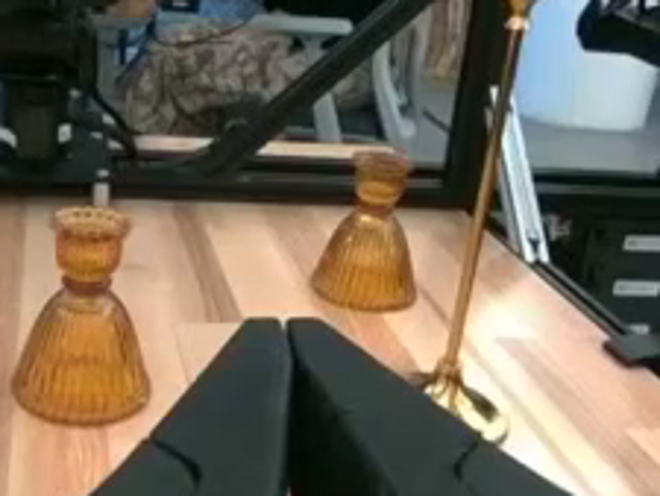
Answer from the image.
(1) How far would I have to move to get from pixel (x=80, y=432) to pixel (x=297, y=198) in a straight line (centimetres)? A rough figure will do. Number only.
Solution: 39
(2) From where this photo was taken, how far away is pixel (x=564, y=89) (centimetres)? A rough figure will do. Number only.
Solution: 404
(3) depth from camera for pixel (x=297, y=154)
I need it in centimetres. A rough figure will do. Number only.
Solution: 86
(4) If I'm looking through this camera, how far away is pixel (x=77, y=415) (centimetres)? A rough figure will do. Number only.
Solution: 45
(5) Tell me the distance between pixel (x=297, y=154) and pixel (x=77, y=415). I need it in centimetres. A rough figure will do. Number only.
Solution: 45
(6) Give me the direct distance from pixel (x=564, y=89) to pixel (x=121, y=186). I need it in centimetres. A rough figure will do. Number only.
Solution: 353
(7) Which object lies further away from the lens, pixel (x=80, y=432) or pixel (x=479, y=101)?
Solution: pixel (x=479, y=101)
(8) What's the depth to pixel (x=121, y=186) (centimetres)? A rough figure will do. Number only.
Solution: 75
